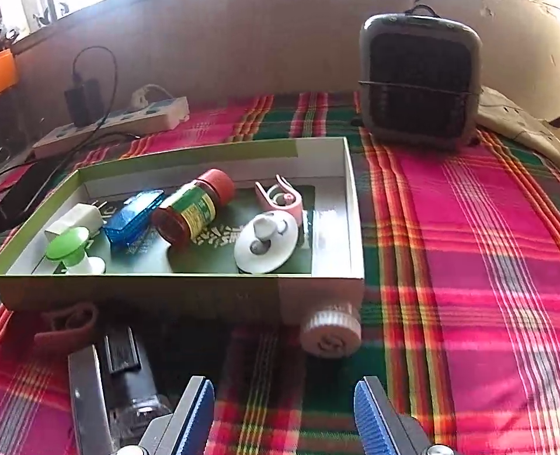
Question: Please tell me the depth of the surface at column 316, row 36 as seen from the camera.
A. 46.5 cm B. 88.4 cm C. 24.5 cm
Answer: A.

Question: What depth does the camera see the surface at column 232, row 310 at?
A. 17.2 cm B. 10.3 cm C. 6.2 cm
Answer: A.

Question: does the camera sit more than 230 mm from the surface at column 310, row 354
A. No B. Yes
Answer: A.

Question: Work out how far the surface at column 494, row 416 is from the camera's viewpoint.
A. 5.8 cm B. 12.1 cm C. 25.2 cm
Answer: B.

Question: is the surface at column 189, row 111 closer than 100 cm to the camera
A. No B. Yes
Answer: B.

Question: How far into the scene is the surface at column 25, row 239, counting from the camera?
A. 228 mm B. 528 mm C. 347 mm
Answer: A.

